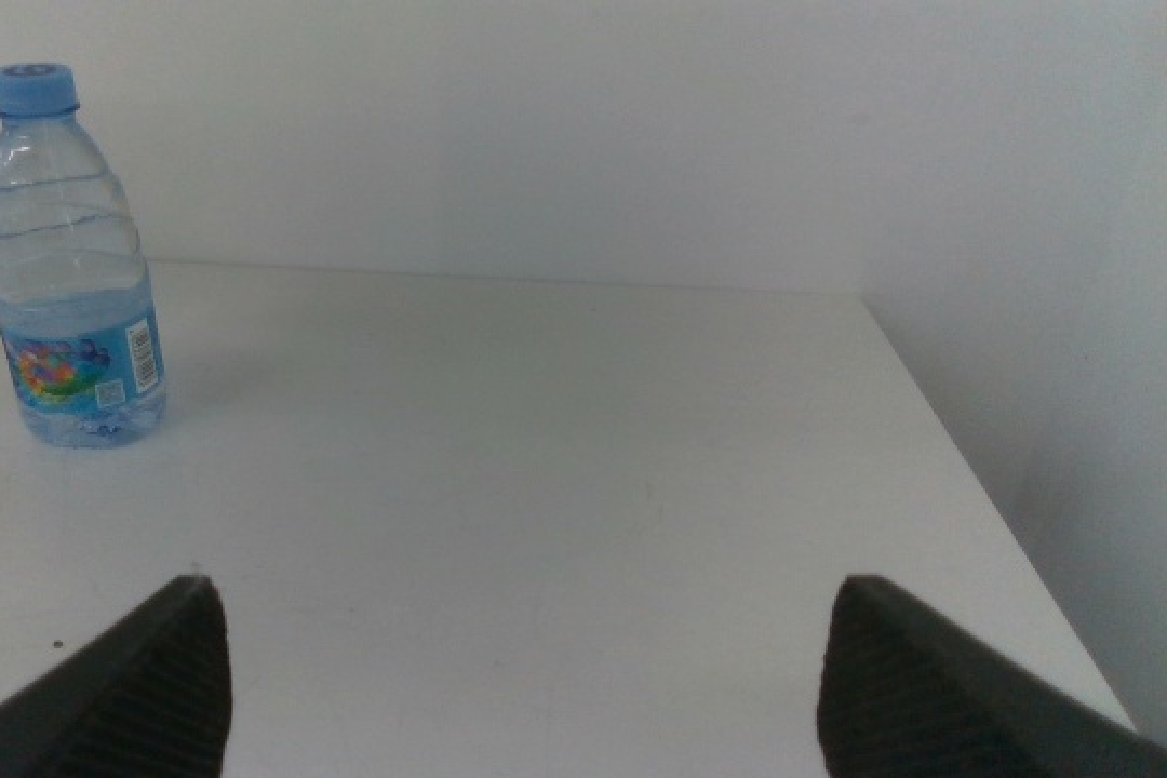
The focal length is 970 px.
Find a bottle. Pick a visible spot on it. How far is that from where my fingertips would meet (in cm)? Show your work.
Where the fingertips would meet: pixel (522, 657), depth ≈ 11.9 cm
Bottle: pixel (65, 258), depth ≈ 40.3 cm
Ahead = object depth - fingertip depth = 40.3 - 11.9 = 28.4 cm
Right of the fingertips ≈ -17.0 cm
Down from the fingertips ≈ -8.8 cm
Straight-line distance = √(ahead² + right² + down²) = √(28.4² + (-17.0)² + (-8.8)²) = 34.2 cm
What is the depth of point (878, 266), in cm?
61.7
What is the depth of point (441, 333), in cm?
56.3
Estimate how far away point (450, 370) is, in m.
0.526
